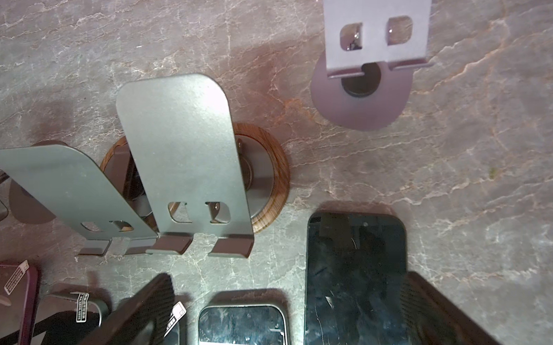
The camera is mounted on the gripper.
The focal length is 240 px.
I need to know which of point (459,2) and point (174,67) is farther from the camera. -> point (174,67)
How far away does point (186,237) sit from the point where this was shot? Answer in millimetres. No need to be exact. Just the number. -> 163
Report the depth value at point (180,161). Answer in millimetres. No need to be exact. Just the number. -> 138
